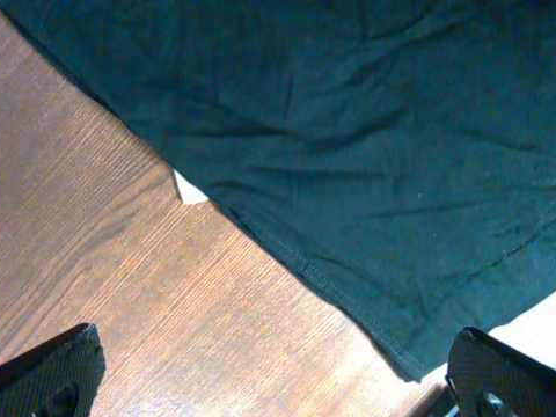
**Depth to the spot at pixel (96, 360), please.**
approximately 9.3 centimetres

**i need the depth for the spot at pixel (412, 359)**
approximately 33.5 centimetres

**Less than 24 centimetres between the lens and the spot at pixel (503, 217)? (yes/no)**
no

**For this image, determine the depth of the spot at pixel (241, 273).**
approximately 31.9 centimetres

**What's the depth of the spot at pixel (491, 20) in this frame?**
approximately 29.9 centimetres

**Can you tell how far the spot at pixel (532, 217) is from the camera?**
approximately 32.6 centimetres

